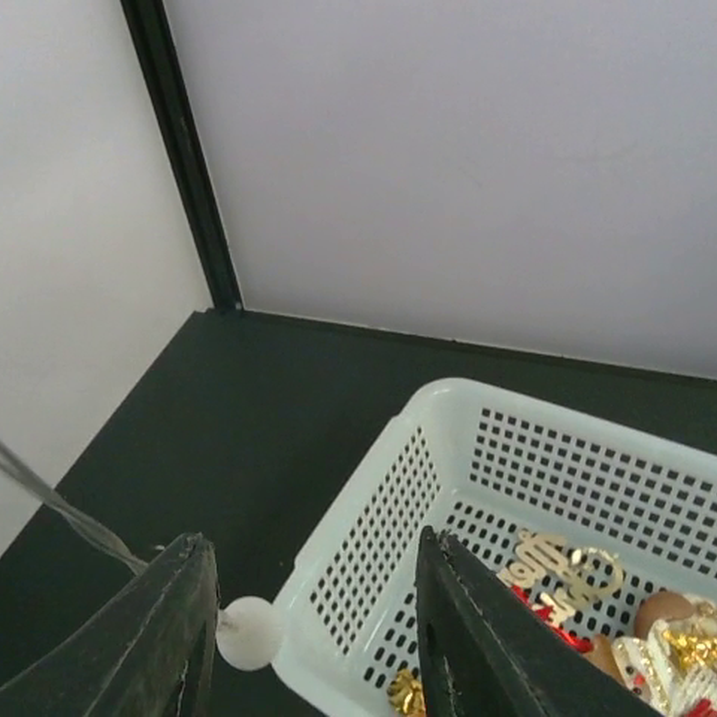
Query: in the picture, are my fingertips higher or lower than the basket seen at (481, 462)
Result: lower
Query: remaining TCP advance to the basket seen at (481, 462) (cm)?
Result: 33.9 cm
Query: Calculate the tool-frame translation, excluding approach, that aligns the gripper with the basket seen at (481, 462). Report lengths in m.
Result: 0.134 m right; 0.218 m down
